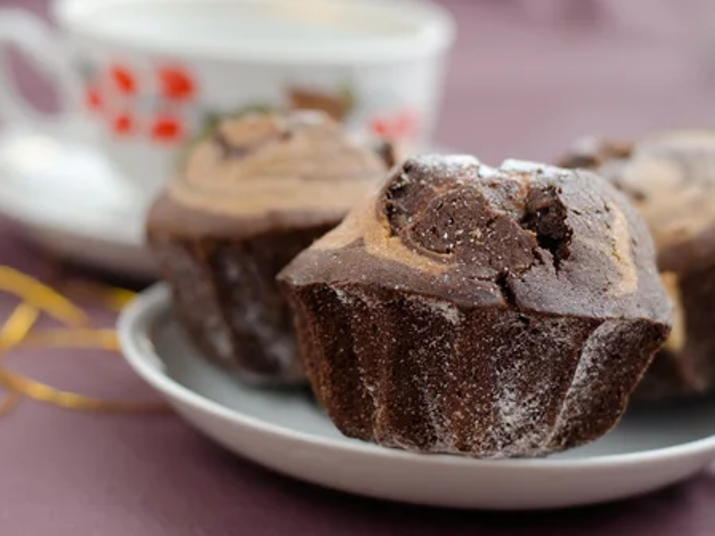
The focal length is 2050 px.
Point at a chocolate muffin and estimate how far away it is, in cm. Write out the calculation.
Position in the image: (481, 310)
Endpoints: (299, 326), (663, 291)
Size in pixels = √((663 - 299)² + (326 - 291)²) = 366 px
Real size ≈ 6.2 cm
Distance from the camera = focal length · real size / size in pixels = 2050 · 6.2 / 366 = 34.7 cm
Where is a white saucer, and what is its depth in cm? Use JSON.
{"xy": [59, 198], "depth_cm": 48.0}
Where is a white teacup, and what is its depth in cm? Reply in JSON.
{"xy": [213, 59], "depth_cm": 45.6}
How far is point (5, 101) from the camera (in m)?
0.520
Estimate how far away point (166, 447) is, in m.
0.387
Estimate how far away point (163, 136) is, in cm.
46.9
